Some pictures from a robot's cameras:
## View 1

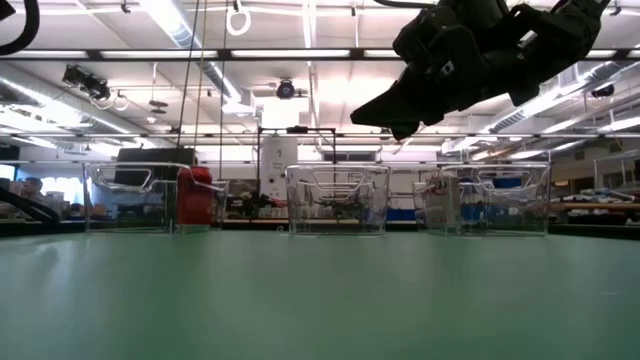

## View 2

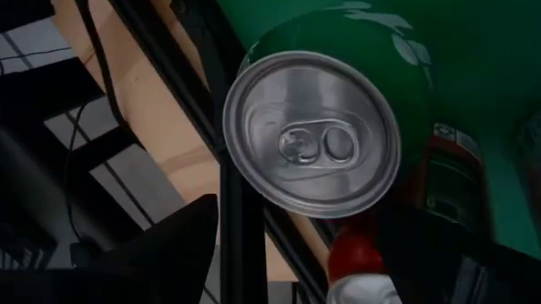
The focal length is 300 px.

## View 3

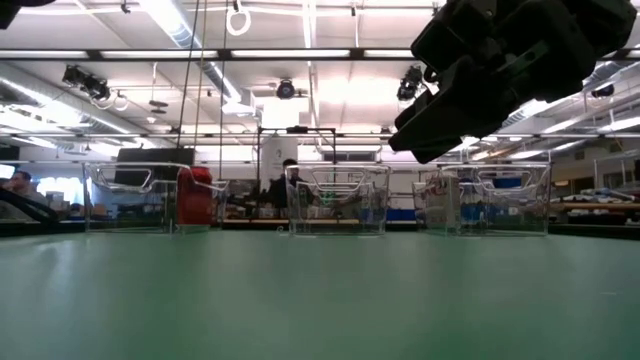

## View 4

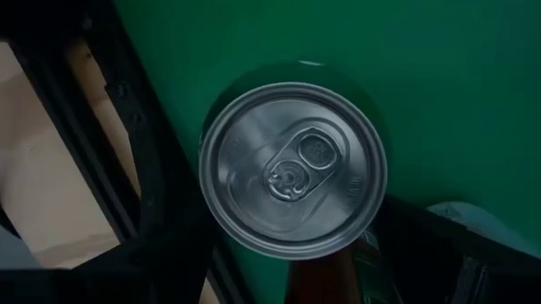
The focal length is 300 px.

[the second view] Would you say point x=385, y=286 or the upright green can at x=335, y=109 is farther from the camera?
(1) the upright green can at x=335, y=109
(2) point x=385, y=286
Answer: 2
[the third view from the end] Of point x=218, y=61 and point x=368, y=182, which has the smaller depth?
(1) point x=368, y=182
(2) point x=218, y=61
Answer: 1
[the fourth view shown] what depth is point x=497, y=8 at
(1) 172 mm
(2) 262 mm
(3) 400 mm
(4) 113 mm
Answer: 1
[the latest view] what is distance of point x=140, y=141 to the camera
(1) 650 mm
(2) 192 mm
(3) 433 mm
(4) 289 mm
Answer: 2
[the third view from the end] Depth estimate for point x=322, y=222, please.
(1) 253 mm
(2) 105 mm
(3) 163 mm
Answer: 1
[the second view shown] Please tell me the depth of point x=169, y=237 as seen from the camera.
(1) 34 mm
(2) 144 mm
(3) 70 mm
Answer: 3
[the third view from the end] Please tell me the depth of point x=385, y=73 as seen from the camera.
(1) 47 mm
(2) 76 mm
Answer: 2
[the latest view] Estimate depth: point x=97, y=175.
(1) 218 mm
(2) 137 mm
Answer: 1
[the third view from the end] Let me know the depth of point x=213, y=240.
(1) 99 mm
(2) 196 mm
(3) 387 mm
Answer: 1
